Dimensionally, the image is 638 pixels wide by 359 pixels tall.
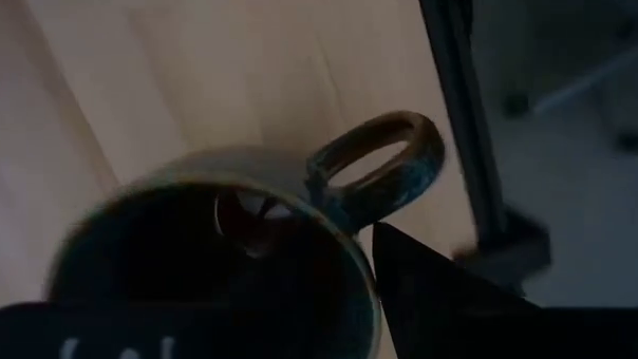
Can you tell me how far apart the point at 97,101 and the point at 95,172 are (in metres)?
0.041

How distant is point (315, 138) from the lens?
0.653ft

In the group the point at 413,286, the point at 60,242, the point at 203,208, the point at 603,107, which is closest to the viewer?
the point at 413,286

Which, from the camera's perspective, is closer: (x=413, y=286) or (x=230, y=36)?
(x=413, y=286)

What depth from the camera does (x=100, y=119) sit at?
192 millimetres

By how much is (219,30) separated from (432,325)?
177 millimetres

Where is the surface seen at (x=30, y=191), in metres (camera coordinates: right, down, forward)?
(-0.172, 0.007, 0.200)

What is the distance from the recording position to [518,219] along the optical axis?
222 mm

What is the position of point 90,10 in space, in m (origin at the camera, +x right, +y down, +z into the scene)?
(-0.121, -0.090, 0.179)

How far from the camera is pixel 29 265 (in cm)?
21.1

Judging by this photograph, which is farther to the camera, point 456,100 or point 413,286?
point 456,100

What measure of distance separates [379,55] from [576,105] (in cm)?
100.2

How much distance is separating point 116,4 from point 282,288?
0.189m

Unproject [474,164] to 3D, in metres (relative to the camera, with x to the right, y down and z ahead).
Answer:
(0.094, -0.009, 0.207)

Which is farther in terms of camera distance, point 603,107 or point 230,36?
point 603,107

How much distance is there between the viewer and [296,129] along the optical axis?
19.7 cm

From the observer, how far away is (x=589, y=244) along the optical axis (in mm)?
1031

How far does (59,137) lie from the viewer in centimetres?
19.3

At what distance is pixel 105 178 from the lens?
0.200 metres

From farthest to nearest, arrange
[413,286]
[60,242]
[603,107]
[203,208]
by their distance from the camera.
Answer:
[603,107]
[60,242]
[203,208]
[413,286]

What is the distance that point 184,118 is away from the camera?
194mm

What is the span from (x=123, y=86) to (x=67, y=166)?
0.059m

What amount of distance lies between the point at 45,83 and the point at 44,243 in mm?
97
